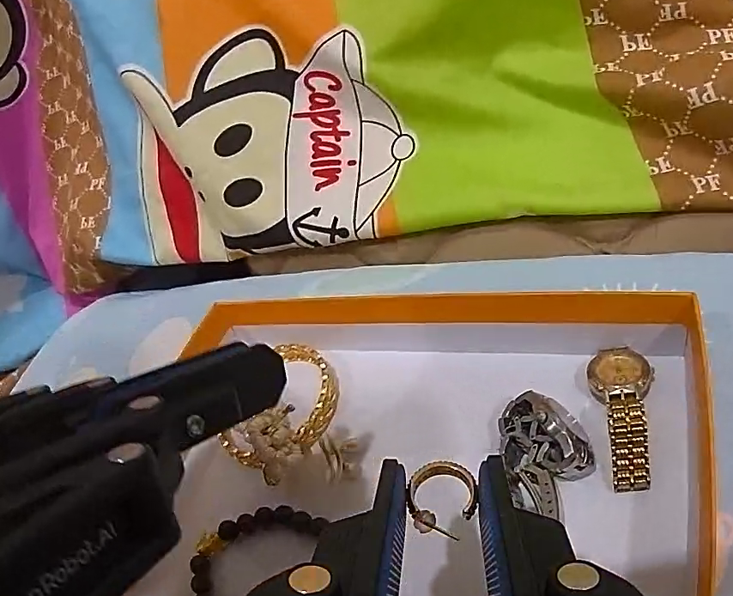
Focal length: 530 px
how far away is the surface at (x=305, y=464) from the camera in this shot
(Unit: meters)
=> 0.20 meters
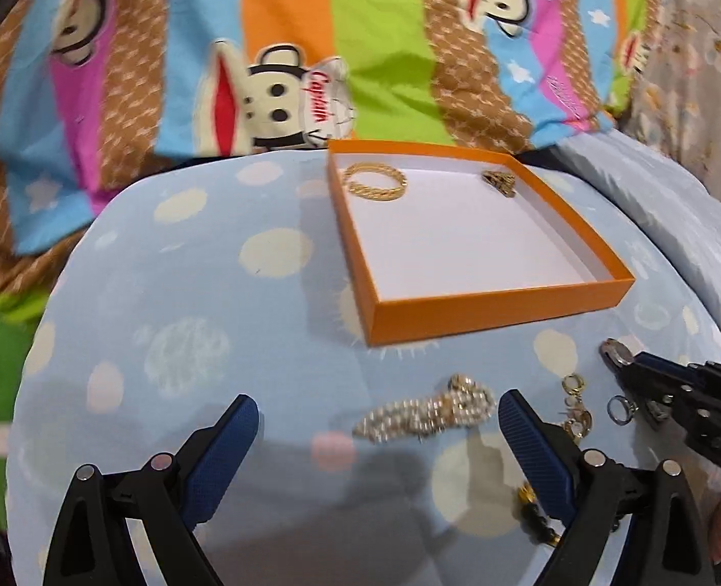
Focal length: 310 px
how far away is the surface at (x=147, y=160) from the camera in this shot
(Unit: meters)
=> 0.31 meters
